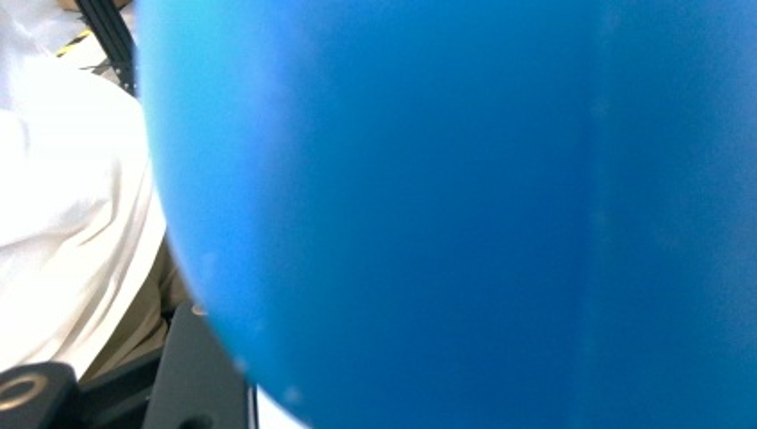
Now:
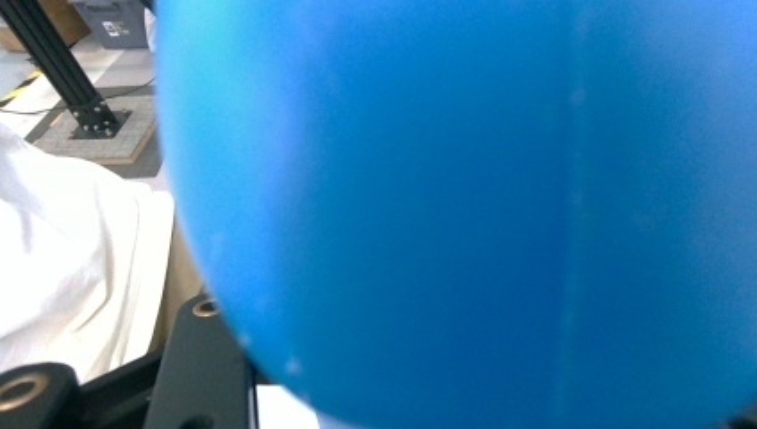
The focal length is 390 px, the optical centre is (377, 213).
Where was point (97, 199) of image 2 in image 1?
[109, 121]
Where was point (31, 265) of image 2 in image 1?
[31, 172]
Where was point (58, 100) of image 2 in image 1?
[103, 58]
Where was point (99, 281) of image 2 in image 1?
[101, 200]
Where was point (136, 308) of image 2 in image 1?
[138, 235]
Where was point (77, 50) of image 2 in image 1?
[126, 13]
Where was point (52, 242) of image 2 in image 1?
[56, 153]
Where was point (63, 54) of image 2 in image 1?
[112, 15]
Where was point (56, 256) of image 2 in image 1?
[58, 167]
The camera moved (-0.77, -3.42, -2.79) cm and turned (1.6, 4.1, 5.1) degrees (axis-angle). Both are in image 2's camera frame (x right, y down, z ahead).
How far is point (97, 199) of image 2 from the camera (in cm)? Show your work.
Match in image 1: (109, 121)
Lens distortion: small
With the camera's turn undone = (109, 121) rotated by (-1.6, -4.1, -5.1) degrees = (60, 154)
Parallax in y = 154 - 199 = -45 px
Pixels from centre = 154 - 213 = -59 px
Depth = (focal length × move down - pixels from centre × move ahead) / parallax = (390 × (-3.42) - (-59) × (-2.79)) / (-45) = (-1333.8 - 164.61) / (-45) = -1498.41 / (-45) = 33.3 cm
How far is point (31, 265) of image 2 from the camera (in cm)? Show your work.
Match in image 1: (31, 172)
Lens distortion: small
With the camera's turn undone = (31, 172) rotated by (-1.6, -4.1, -5.1) degrees = (-24, 215)
Parallax in x = -24 - 31 = -55 px
Pixels from centre = -24 - 377 = -401 px
Depth = (focal length × move right - pixels from centre × move ahead) / parallax = (390 × (-0.77) - (-401) × (-2.79)) / (-55) = (-300.3 - 1118.79) / (-55) = -1419.09 / (-55) = 25.8 cm
